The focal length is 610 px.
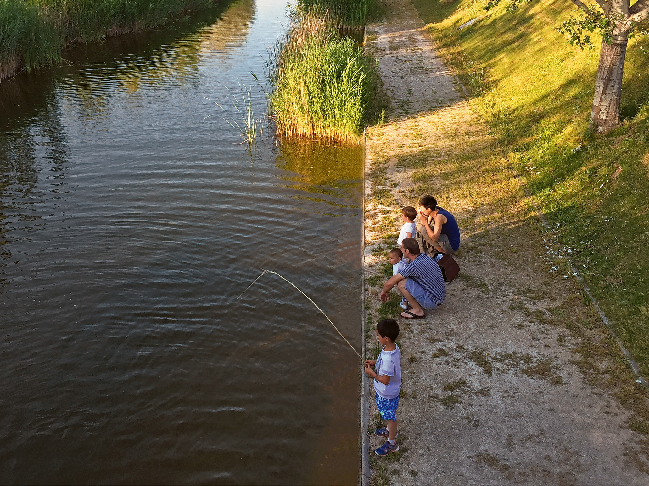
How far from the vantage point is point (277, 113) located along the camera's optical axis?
17.1 m

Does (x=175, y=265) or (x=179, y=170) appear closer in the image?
(x=175, y=265)

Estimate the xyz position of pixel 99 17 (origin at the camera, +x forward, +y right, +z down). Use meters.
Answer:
(30.91, -11.45, -11.53)

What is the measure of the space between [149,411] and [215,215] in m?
5.69

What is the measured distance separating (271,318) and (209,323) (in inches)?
35.5

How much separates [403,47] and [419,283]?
72.0 ft

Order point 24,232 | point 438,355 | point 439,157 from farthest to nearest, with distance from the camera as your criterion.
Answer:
point 439,157, point 24,232, point 438,355

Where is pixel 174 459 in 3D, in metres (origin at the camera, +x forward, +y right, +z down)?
(6.43, -1.58, 2.29)

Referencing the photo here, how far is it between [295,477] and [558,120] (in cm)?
1113

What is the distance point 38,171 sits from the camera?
14705 mm

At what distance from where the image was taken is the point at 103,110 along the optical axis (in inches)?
774

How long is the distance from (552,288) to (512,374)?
7.09ft

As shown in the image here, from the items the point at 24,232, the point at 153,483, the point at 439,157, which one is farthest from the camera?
the point at 439,157

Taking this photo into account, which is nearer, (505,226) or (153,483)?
(153,483)

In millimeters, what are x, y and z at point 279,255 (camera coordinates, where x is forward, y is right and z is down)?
(10601, -777, 224)

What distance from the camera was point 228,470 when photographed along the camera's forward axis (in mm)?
6250

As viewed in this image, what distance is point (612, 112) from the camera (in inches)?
485

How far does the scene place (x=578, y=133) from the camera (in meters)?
13.0

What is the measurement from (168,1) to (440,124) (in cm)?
2674

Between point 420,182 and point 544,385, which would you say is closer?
point 544,385

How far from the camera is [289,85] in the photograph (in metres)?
16.2

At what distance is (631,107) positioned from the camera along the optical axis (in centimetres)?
1277

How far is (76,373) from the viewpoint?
779cm
